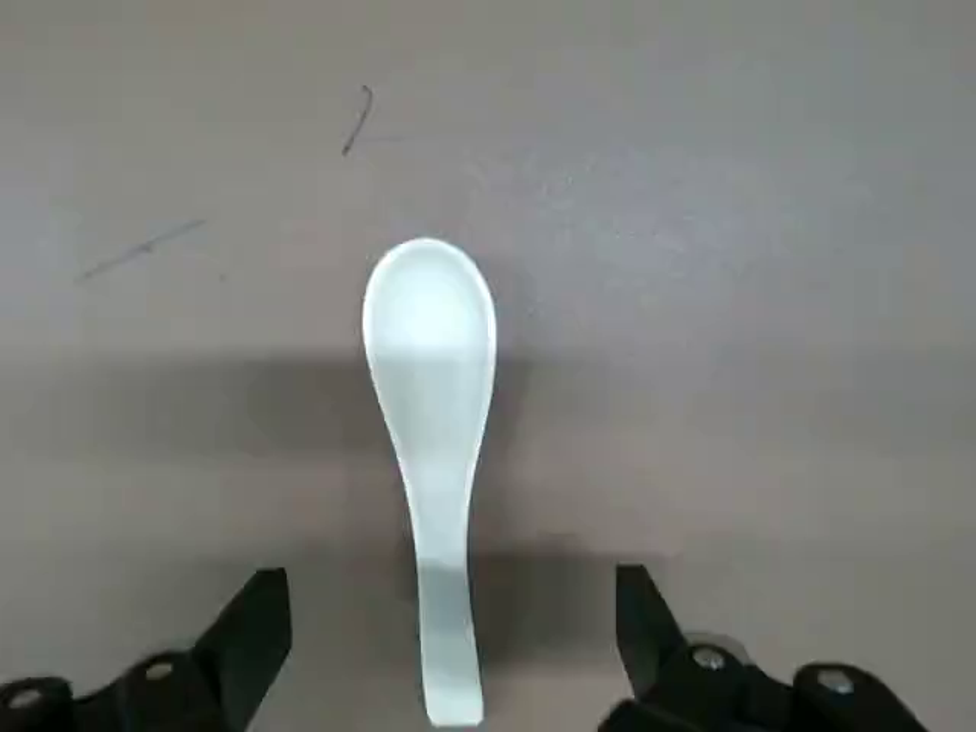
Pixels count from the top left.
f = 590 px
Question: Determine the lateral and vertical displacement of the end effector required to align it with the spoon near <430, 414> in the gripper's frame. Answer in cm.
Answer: left: 0.8, then up: 4.1

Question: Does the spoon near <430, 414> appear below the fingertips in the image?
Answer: no

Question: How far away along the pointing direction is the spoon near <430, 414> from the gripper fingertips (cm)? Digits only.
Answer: 1.3

